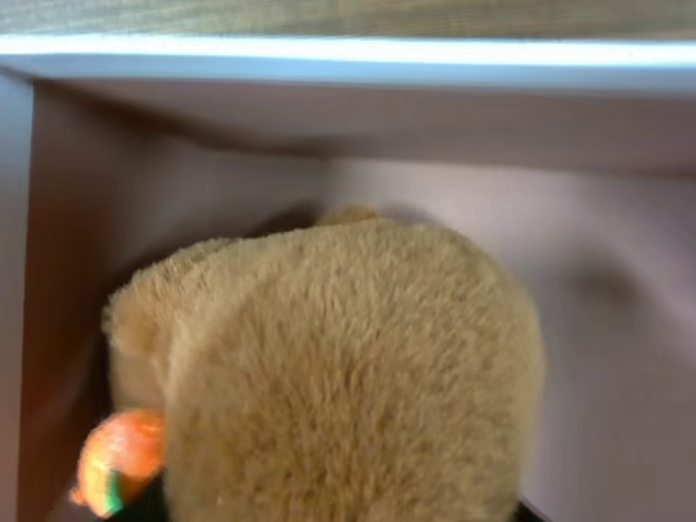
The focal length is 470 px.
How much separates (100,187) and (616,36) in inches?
5.94

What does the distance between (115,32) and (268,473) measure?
0.552ft

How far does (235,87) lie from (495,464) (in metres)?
0.073

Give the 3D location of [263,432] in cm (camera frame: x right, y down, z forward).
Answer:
(-1.2, 2.5, 6.8)

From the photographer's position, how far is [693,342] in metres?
0.145

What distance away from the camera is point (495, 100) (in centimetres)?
8.1

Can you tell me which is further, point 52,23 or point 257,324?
point 52,23

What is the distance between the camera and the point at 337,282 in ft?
0.255

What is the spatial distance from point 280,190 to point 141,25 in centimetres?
8.0

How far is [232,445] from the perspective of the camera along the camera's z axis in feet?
0.221

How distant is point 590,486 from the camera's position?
0.496 feet

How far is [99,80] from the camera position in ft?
0.263

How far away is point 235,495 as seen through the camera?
0.214 ft

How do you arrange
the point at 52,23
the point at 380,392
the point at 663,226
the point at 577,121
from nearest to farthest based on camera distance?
1. the point at 380,392
2. the point at 577,121
3. the point at 663,226
4. the point at 52,23

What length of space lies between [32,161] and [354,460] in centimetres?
7.9

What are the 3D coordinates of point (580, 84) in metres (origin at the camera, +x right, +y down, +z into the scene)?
(0.034, -0.026, 0.070)

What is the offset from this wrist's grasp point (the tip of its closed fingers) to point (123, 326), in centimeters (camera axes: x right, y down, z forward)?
(-4.6, -2.0, 0.8)

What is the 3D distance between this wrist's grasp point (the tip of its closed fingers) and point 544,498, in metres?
0.099

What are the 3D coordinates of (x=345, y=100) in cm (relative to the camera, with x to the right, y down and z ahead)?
(-0.1, -2.9, 8.5)

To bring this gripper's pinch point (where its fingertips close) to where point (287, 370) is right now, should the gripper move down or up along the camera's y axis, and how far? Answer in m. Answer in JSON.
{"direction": "up", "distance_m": 0.018}

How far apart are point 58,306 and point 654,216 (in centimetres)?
16.1

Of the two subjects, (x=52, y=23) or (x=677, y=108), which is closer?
(x=677, y=108)

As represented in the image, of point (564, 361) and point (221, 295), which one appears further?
point (564, 361)

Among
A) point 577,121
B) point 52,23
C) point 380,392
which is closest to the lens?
point 380,392

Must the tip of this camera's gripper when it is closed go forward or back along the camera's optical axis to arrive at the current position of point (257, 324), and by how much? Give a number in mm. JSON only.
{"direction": "back", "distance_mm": 19}

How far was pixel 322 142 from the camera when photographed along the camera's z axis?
130 millimetres

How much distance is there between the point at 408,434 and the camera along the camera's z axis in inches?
2.65
